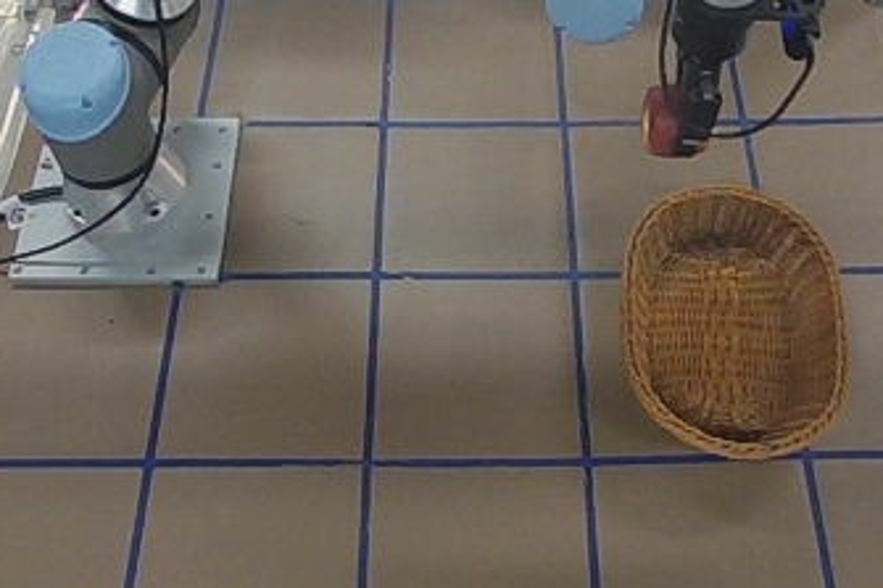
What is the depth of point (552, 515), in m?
1.032
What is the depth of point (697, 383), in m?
1.090
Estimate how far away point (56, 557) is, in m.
1.012
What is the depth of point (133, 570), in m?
1.007
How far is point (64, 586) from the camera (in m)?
1.001
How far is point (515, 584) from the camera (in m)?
1.000
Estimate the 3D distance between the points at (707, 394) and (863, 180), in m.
0.392
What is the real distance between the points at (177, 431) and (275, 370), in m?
0.126
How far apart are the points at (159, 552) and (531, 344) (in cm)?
46.6
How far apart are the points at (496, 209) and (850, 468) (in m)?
0.514
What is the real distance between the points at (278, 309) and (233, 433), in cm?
16.3
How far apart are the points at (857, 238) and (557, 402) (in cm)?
44.1
